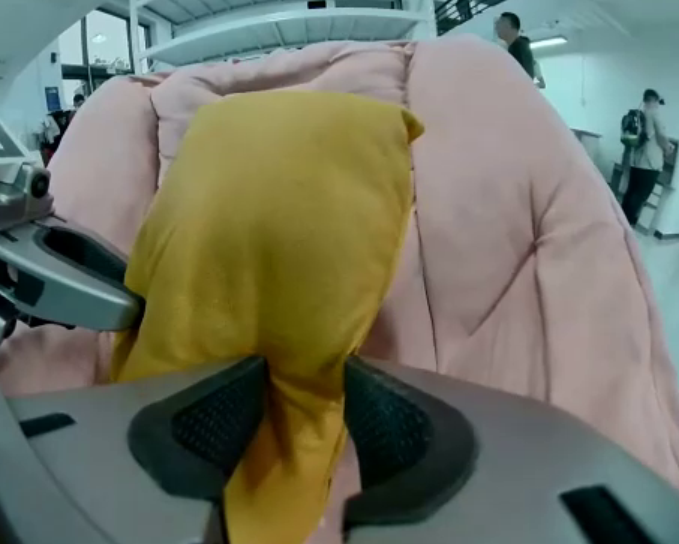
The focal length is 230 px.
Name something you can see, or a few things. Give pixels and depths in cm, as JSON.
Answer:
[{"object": "puffy backrest", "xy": [502, 212], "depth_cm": 17.8}]

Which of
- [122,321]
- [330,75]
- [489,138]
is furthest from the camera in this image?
[330,75]

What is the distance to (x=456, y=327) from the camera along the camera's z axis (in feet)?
0.714

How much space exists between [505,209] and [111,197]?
0.435 m

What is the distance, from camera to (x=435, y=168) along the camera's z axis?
225mm

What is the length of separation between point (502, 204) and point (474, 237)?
1.54 inches

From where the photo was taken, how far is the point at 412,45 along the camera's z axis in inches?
8.91

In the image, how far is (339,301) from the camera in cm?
10.3

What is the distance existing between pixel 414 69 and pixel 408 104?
0.184 ft

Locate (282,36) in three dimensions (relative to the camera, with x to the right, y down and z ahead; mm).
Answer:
(-355, -1699, 1079)

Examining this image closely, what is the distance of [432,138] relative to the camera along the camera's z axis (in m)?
0.224

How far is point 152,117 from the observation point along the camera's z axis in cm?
21.6

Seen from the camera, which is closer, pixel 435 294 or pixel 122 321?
pixel 122 321

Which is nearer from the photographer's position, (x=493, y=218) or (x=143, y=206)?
(x=493, y=218)

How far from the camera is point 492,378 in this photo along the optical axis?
17.4 centimetres

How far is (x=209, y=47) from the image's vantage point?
96.6 centimetres

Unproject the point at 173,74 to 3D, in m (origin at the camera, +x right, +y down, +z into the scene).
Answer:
(-0.237, -0.287, 0.198)

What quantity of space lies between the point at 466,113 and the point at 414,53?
0.144m
